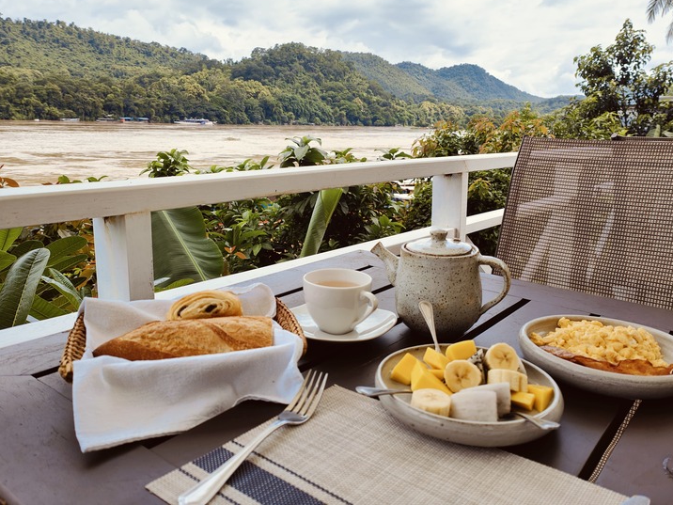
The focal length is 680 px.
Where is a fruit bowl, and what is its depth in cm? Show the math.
Position in the image: (465, 427)
Edges: (379, 397), (557, 419)
Span in the image = sqrt((557 - 379)^2 + (419 - 397)^2) = 179 px
Real span ≈ 16.4 cm
Depth = focal length * real span / span in the image = 680 * 16.4 / 179 = 62.3 cm
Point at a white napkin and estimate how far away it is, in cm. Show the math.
Position in the image: (172, 380)
Edges: (72, 393), (300, 354)
Span in the image = sqrt((300 - 72)^2 + (393 - 354)^2) = 231 px
Real span ≈ 23.6 cm
Depth = focal length * real span / span in the image = 680 * 23.6 / 231 = 69.5 cm
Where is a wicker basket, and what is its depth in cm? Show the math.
Position in the image: (80, 339)
Edges: (63, 352), (296, 320)
Span in the image = sqrt((296 - 63)^2 + (352 - 320)^2) = 235 px
Real span ≈ 27.1 cm
Depth = focal length * real span / span in the image = 680 * 27.1 / 235 = 78.4 cm
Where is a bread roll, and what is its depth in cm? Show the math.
Position in the image: (189, 339)
Edges: (93, 352), (272, 329)
Span in the image = sqrt((272 - 93)^2 + (352 - 329)^2) = 180 px
Real span ≈ 19.8 cm
Depth = focal length * real span / span in the image = 680 * 19.8 / 180 = 74.8 cm
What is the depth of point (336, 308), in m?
0.85
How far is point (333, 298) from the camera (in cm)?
84.1
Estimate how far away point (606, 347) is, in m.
0.77
